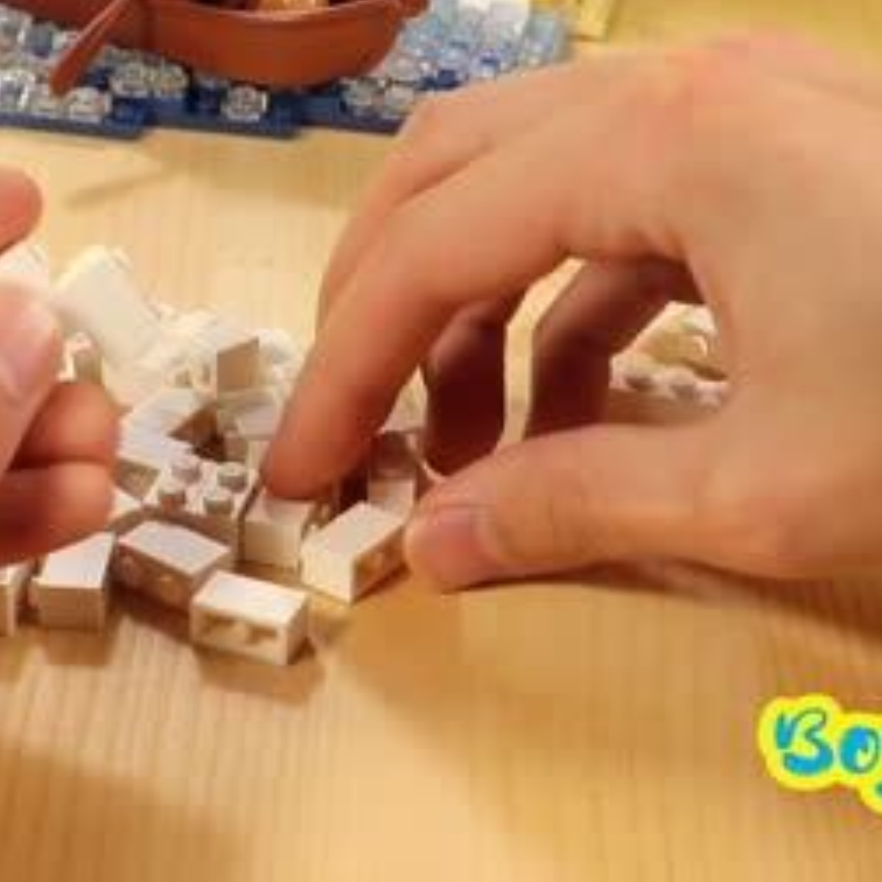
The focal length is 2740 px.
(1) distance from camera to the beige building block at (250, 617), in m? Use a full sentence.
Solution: Along the camera's viewing axis, the beige building block at (250, 617) is 0.346 m out.
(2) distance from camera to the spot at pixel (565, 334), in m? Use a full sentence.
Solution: Along the camera's viewing axis, the spot at pixel (565, 334) is 0.383 m out.
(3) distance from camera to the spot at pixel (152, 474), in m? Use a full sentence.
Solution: Along the camera's viewing axis, the spot at pixel (152, 474) is 0.367 m out.
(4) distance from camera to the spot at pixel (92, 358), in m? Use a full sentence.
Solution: Along the camera's viewing axis, the spot at pixel (92, 358) is 0.382 m out.
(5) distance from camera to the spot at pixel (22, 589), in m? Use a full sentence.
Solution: Along the camera's viewing axis, the spot at pixel (22, 589) is 0.349 m out.
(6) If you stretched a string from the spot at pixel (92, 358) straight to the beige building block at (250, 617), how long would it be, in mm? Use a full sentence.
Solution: The direct distance between the spot at pixel (92, 358) and the beige building block at (250, 617) works out to 55 mm.
